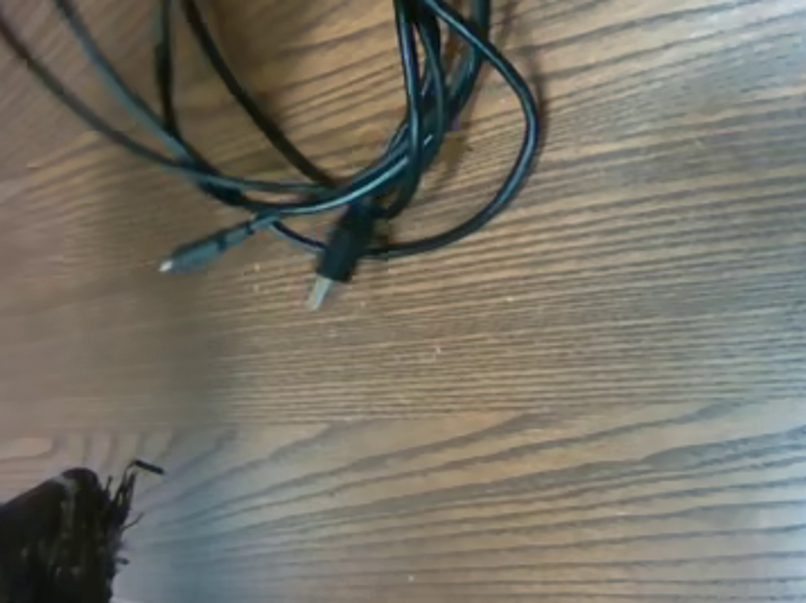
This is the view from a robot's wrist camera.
**Question:** hand lined up w/ the small plug at pixel (348, 240) to within 5 cm?
**Answer:** Nope.

**Question:** tcp to the small plug at pixel (348, 240) along the approach axis, how far
In cm, please.
**Answer:** 19.2

